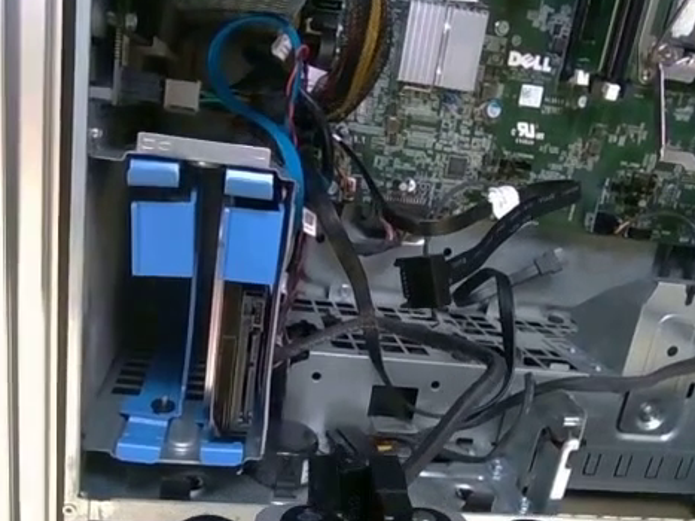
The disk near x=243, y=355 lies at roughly 21.9 cm from the camera.
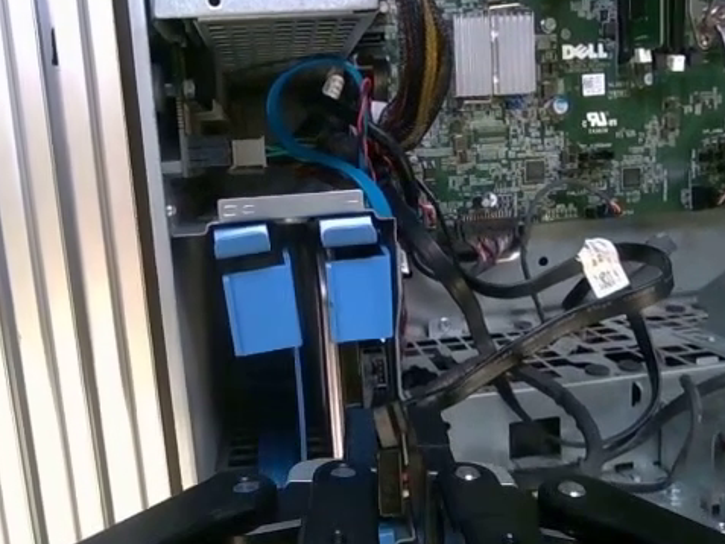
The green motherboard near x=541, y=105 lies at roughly 32.6 cm from the camera.
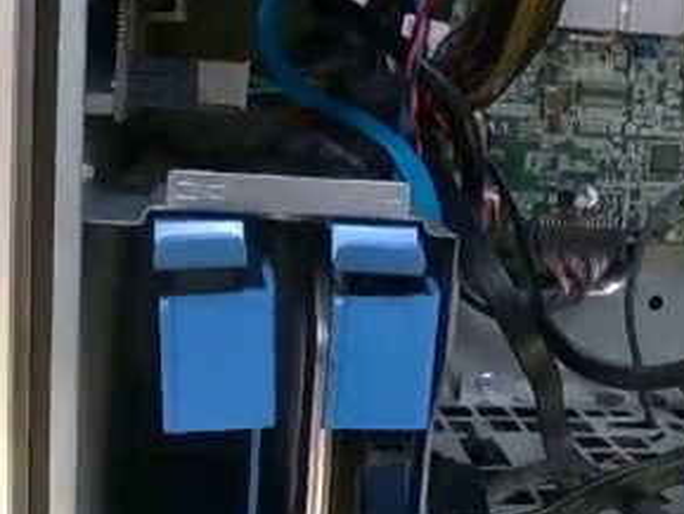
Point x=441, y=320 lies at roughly 17.9 cm from the camera.
